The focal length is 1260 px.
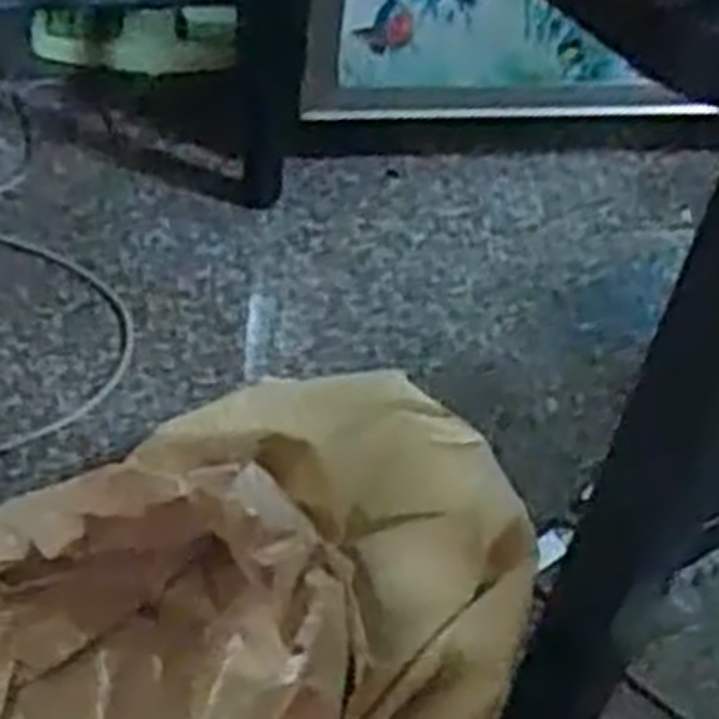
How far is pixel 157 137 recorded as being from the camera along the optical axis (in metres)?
1.413

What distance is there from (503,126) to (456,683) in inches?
28.77

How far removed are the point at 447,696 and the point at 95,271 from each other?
0.609 metres

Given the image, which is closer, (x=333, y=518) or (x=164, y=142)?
(x=333, y=518)

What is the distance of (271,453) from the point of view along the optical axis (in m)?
0.960

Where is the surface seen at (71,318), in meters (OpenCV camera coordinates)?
(-0.277, -0.038, 1.206)

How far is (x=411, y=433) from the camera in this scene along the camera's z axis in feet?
3.266

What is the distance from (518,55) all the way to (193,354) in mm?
460

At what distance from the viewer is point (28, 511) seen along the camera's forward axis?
93.9 centimetres

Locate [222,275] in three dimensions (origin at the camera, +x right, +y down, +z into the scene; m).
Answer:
(-0.141, -0.085, 1.288)

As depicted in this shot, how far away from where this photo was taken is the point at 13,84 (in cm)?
140.6

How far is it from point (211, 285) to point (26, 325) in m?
0.190

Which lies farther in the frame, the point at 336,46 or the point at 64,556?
the point at 336,46

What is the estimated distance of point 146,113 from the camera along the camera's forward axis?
1.436 m

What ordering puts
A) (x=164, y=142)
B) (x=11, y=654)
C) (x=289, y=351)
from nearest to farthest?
(x=11, y=654) → (x=289, y=351) → (x=164, y=142)

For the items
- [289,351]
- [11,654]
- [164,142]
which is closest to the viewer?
[11,654]

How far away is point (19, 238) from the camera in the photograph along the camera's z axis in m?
1.288

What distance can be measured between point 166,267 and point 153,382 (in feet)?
0.515

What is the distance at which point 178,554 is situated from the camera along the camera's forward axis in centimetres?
102.8

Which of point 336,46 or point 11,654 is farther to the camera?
point 336,46

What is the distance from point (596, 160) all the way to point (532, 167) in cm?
8.9

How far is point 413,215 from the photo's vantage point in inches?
54.04

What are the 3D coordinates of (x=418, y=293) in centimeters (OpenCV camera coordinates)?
(5.9, -6.6, 129.2)
